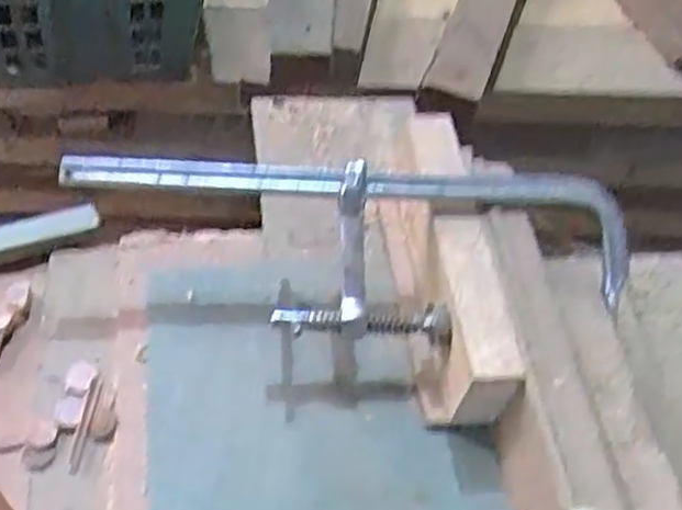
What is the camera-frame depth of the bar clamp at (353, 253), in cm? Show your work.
Edge pixels: (57, 180), (624, 222)
Physical size across the line of sight ≈ 35.1 cm
Size in the image = √((624 - 57)² + (222 - 180)²) = 569 px
Focal length ≈ 810 px
Distance = focal length × physical size / size in the image = 810 × 35.1 / 569 = 50.0 cm
